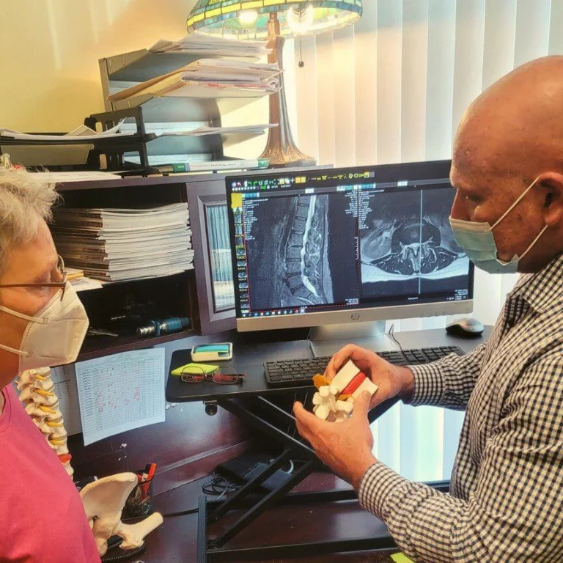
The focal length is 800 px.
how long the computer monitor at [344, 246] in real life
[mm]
422 millimetres
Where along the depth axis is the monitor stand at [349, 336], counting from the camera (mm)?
1623 millimetres
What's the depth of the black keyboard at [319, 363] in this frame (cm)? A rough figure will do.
146 centimetres
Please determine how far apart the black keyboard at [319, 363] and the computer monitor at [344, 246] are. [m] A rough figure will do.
0.23 metres
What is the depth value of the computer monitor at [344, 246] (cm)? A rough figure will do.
152 centimetres
